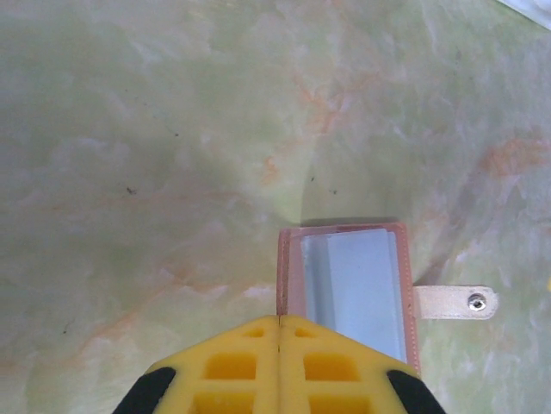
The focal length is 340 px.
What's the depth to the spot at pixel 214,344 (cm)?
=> 7.2 cm.
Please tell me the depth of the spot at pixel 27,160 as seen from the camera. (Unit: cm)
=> 11.3 cm.
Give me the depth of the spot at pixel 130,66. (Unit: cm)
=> 13.4 cm.
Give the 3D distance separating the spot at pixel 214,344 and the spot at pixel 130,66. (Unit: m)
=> 0.114 m.
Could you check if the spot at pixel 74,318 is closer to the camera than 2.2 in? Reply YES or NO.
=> NO.
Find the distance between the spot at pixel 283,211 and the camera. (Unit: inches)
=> 6.7 in.
